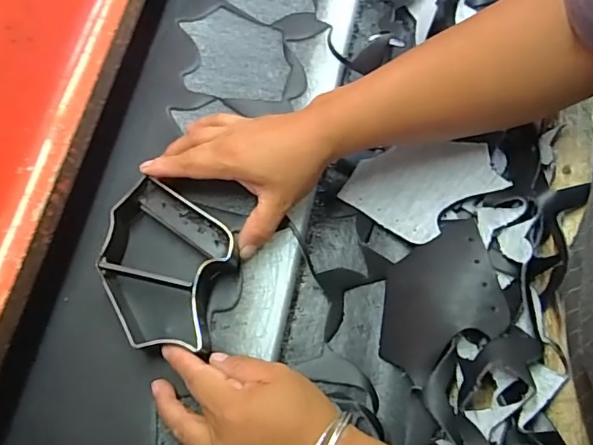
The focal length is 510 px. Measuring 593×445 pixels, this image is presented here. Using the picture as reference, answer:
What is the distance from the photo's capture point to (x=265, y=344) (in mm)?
402

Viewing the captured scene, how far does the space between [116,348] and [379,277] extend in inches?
8.99

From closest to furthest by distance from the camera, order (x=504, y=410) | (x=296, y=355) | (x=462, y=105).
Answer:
1. (x=504, y=410)
2. (x=462, y=105)
3. (x=296, y=355)

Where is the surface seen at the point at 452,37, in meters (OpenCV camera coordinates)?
(0.120, -0.143, 0.392)

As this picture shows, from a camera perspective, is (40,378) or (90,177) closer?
(40,378)

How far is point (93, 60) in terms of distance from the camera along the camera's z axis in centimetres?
43.7

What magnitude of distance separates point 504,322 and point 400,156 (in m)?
0.174

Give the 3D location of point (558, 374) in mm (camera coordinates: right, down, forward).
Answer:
(182, 106, 354)

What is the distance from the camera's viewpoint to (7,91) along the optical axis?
14.69 inches

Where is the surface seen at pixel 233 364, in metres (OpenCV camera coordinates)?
(-0.047, 0.106, 0.379)

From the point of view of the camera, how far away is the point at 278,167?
0.406 meters

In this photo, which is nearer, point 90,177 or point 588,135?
point 588,135

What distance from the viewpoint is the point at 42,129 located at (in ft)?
1.325

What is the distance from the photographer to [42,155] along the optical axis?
400 mm

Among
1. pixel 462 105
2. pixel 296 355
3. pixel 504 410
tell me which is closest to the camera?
pixel 504 410

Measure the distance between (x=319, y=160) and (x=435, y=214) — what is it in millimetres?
115

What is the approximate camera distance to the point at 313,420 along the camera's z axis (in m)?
0.337

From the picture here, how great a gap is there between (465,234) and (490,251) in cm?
2.6

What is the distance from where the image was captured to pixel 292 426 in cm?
33.4

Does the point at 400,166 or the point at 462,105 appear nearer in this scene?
the point at 462,105

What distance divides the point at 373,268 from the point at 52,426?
0.290m

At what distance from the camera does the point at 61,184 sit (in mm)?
410

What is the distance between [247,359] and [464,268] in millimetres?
184
